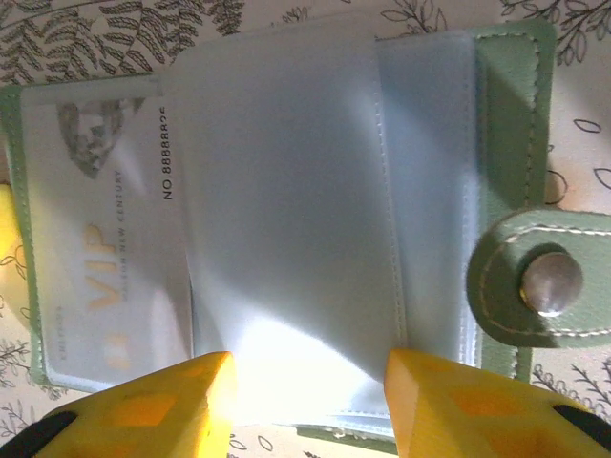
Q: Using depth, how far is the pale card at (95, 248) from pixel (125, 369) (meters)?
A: 0.04 meters
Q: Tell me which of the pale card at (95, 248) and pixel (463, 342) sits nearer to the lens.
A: Pixel (463, 342)
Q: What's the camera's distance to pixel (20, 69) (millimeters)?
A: 129 millimeters
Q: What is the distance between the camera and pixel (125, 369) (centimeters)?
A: 12 centimeters
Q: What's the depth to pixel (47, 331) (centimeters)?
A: 13 centimeters
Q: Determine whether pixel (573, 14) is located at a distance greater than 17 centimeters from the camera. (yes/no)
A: No
